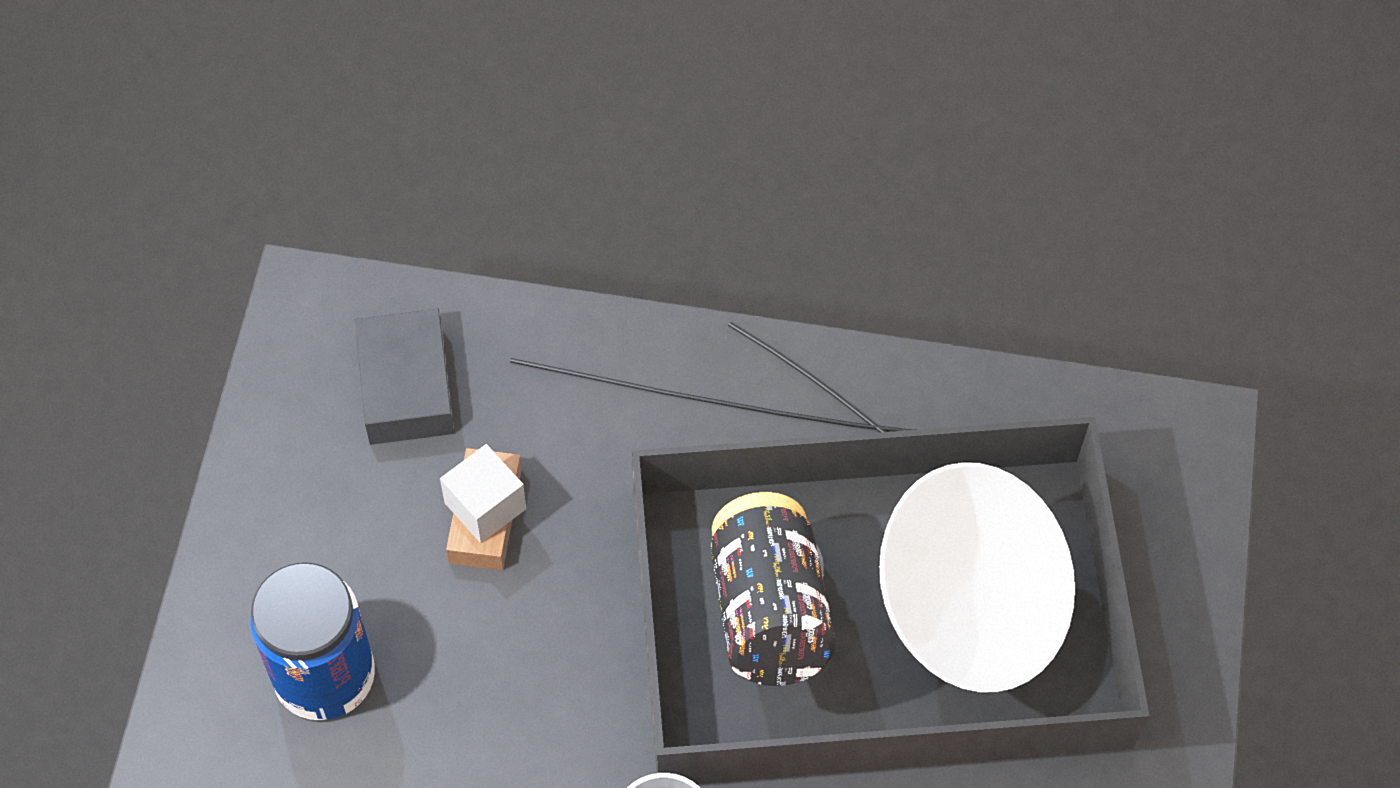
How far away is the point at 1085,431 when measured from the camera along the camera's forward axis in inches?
79.06

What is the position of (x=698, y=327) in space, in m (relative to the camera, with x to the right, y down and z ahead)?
(-0.001, -0.058, 2.119)

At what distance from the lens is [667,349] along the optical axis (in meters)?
2.108

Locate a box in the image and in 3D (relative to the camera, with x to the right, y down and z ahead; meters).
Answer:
[404, 376], at (-0.248, -0.015, 2.049)

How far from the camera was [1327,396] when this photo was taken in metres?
2.888

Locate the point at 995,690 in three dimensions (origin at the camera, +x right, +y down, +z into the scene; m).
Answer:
(0.229, 0.229, 1.888)

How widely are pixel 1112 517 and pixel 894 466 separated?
190mm

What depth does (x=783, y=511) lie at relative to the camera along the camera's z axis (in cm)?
190.8

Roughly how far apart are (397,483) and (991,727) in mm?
540

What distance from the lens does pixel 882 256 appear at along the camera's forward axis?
2.972 m

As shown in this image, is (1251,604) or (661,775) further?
(1251,604)

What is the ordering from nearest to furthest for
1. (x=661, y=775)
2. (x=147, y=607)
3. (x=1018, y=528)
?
1. (x=661, y=775)
2. (x=1018, y=528)
3. (x=147, y=607)

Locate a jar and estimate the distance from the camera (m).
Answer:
[771, 590], 1.845 m

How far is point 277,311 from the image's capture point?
2122 millimetres

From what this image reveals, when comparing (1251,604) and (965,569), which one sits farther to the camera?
(1251,604)

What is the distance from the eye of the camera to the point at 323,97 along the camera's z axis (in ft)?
10.083

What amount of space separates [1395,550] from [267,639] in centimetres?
148.0

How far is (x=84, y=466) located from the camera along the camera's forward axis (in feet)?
9.283

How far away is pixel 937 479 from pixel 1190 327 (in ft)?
3.617
